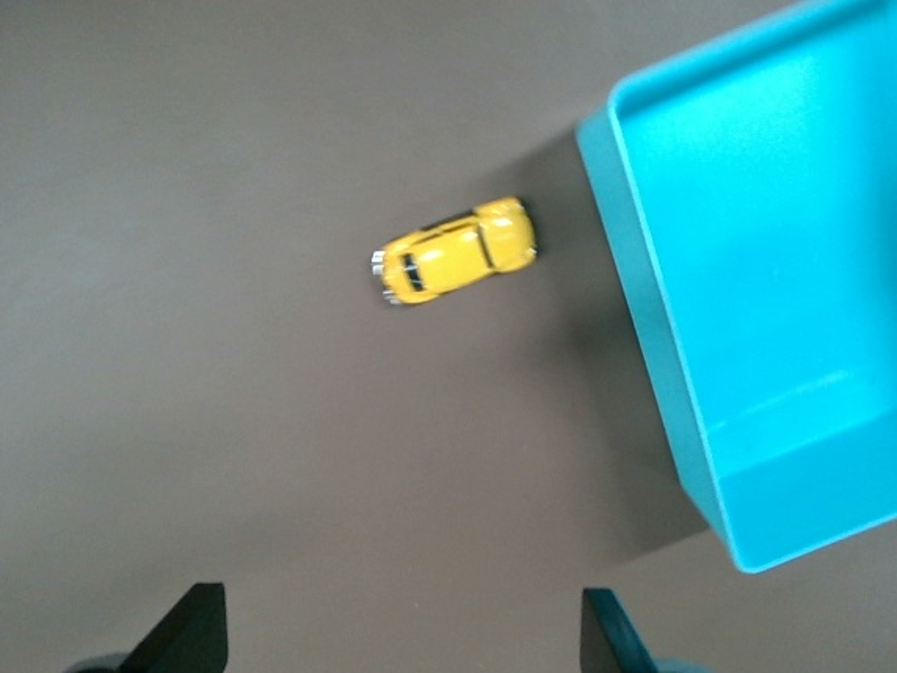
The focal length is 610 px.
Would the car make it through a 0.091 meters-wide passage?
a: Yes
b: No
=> a: Yes
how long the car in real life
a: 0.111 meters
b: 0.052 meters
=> a: 0.111 meters
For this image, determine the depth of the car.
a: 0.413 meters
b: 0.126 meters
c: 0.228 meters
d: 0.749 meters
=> a: 0.413 meters
